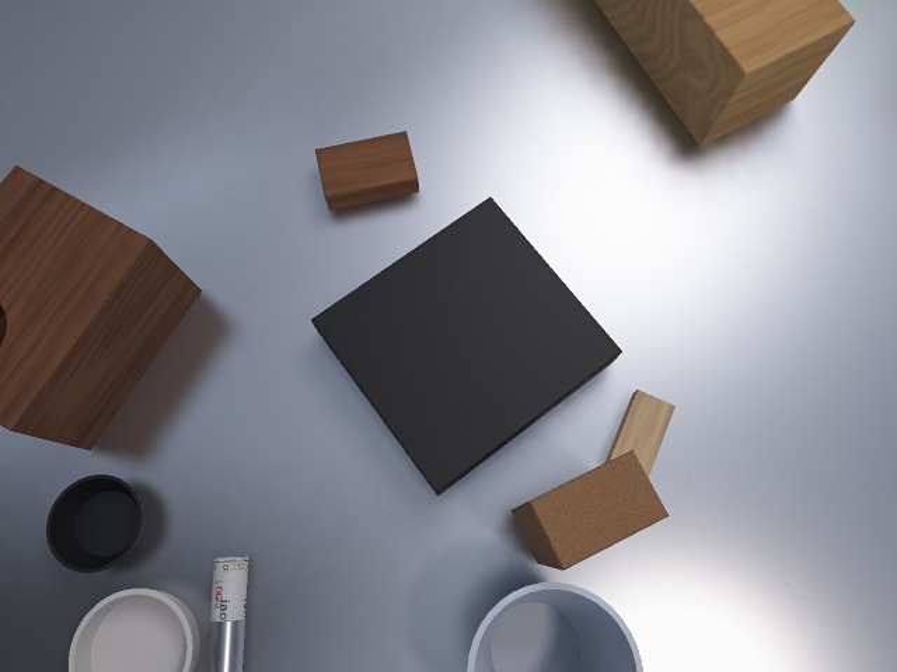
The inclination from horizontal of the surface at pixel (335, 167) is 0 degrees.
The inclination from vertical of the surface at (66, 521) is 25 degrees.
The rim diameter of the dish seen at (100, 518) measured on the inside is 5 cm.
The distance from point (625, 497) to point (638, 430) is 10 cm.
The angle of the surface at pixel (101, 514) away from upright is 90 degrees.
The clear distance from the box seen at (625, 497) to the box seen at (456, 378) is 3 cm.
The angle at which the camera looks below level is 74 degrees.
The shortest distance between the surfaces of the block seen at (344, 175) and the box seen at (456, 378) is 4 cm.
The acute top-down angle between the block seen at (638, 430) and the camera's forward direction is 25 degrees.
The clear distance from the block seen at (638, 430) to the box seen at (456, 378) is 2 cm.
